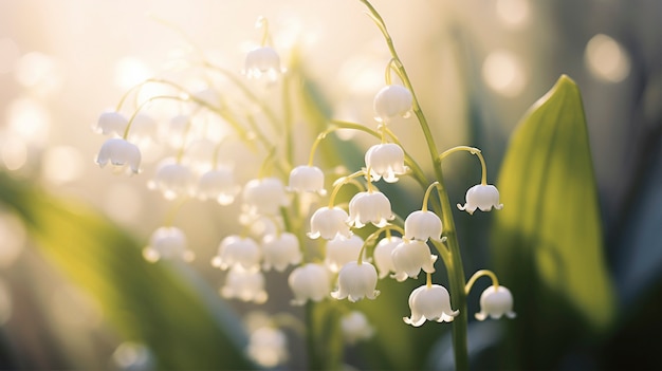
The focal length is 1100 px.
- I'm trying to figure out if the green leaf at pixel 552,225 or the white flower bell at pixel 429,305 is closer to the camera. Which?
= white flower bell
